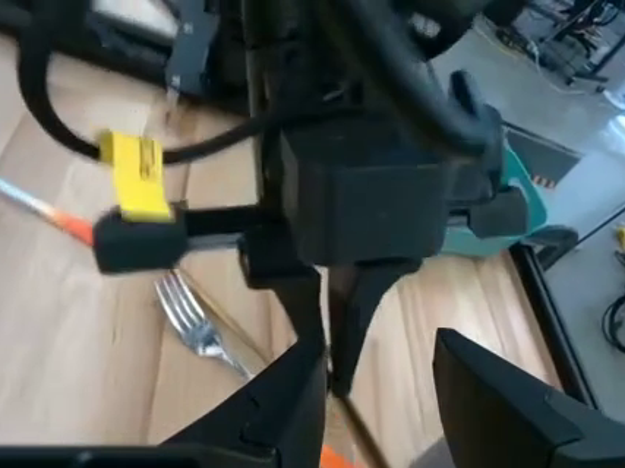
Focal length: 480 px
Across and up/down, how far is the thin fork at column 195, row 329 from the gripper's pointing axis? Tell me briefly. Move 0.115m left and 0.106m down.
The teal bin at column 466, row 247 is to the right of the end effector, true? yes
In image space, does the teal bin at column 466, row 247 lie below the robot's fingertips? No.
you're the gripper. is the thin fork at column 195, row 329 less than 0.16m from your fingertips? no
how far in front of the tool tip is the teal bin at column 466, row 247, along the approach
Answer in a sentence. The axial distance from the jaws to the teal bin at column 466, row 247 is 0.392m.
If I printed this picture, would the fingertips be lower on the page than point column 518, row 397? No.
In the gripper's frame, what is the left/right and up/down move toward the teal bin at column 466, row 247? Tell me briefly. Shift 0.123m right and 0.106m down.
